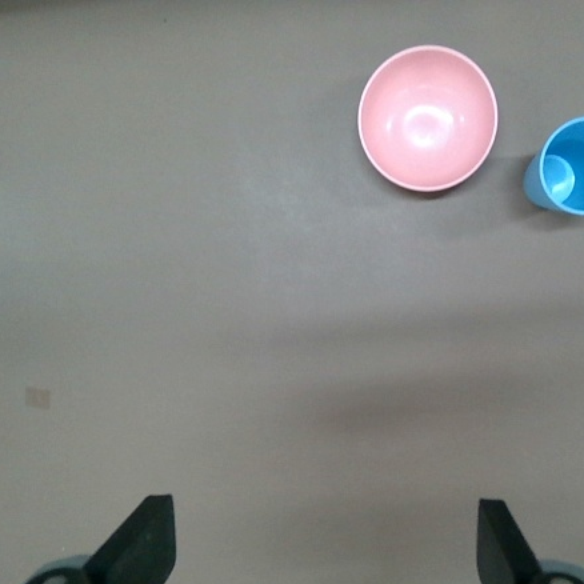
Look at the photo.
Wider than 9 centimetres? I mean the pink bowl.
yes

Give me the range from the camera to the pink bowl. Report lengths in cm.
54

